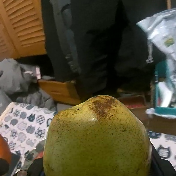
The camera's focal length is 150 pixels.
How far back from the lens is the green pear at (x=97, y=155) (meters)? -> About 0.069 m.
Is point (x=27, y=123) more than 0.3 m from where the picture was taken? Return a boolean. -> True
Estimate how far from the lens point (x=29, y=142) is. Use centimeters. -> Depth: 45.2 cm.
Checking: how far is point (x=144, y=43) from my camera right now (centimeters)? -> Around 48.9 cm.
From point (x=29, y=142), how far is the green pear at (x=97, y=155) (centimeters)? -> Around 46.0 cm.
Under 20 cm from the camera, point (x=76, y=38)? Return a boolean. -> False
